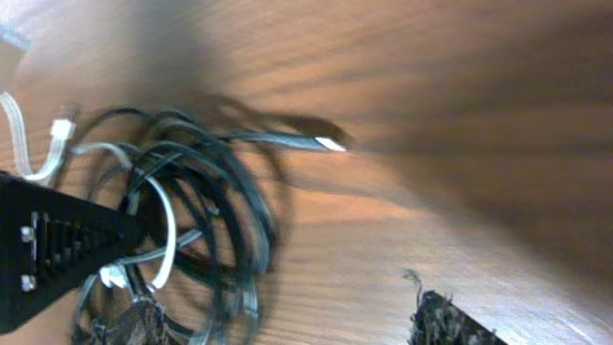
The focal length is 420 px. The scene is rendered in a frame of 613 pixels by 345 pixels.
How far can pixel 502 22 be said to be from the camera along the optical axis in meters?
0.147

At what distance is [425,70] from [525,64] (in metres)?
0.033

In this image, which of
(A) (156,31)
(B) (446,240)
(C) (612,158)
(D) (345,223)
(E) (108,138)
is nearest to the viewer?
(C) (612,158)

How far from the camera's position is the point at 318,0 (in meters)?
0.192

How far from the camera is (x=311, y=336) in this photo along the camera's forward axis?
6.99 inches

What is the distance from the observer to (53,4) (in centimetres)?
36.2

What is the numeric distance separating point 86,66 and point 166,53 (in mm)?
105

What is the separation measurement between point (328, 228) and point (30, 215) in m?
0.122

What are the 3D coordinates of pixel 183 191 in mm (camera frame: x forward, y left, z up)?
(227, 68, -10)

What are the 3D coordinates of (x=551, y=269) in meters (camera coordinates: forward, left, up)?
(0.131, -0.074, -0.029)

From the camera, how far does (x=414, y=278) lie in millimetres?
155

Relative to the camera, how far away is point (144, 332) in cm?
8.8

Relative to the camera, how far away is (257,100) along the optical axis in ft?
0.683

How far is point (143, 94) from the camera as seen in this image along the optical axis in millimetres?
267

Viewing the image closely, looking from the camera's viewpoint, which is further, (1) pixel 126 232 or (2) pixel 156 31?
(2) pixel 156 31

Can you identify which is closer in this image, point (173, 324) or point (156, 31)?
point (173, 324)

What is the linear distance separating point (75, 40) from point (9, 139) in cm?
15.1

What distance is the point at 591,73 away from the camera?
13.1 centimetres

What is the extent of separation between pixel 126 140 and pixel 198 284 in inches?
4.57

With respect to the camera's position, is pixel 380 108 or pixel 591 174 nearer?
pixel 591 174

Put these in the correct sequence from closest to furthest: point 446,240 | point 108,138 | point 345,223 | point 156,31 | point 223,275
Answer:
point 446,240, point 345,223, point 223,275, point 156,31, point 108,138

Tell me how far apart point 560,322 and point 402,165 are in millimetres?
70

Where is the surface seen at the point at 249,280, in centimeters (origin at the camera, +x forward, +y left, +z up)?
(20.0, 2.8, -5.2)
